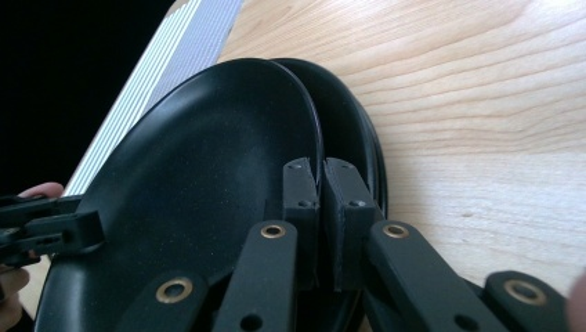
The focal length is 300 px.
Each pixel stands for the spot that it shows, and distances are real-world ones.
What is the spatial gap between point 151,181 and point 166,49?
36.2 centimetres

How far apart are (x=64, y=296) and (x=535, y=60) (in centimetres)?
29.4

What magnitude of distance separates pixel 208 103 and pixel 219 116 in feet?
0.05

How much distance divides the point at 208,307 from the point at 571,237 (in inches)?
4.50

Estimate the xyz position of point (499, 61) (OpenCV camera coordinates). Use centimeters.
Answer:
(9.7, -4.9, 13.9)

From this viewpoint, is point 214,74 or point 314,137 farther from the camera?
point 214,74

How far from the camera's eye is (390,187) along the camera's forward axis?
14.4 centimetres

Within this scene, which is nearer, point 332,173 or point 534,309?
point 534,309

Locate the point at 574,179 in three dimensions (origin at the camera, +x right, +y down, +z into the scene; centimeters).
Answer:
(9.8, 0.5, 10.3)

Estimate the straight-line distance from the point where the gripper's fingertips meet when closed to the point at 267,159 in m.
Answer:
0.06

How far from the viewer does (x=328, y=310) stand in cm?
8.3

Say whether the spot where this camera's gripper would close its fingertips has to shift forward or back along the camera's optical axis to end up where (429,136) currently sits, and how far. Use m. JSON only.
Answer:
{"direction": "forward", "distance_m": 0.031}

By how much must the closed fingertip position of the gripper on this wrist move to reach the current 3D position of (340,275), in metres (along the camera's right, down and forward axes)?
(0.004, 0.023, -0.032)

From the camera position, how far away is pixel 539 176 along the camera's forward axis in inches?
4.31

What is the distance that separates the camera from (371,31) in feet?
0.67

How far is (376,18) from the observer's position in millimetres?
207

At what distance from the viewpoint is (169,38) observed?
526 millimetres

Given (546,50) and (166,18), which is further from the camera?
(166,18)

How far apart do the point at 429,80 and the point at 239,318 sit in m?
0.15

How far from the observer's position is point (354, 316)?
8.4 cm

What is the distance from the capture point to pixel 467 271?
11.0 cm

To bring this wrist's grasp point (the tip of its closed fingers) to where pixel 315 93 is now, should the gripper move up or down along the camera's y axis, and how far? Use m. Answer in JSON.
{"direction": "up", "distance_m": 0.046}

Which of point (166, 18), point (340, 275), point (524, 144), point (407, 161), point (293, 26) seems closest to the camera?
point (340, 275)

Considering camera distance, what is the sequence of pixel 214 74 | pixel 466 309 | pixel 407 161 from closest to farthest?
pixel 466 309 < pixel 407 161 < pixel 214 74

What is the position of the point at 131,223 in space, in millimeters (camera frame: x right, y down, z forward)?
(-116, 42, 217)

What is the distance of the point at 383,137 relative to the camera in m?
0.16

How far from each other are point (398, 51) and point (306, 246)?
148 millimetres
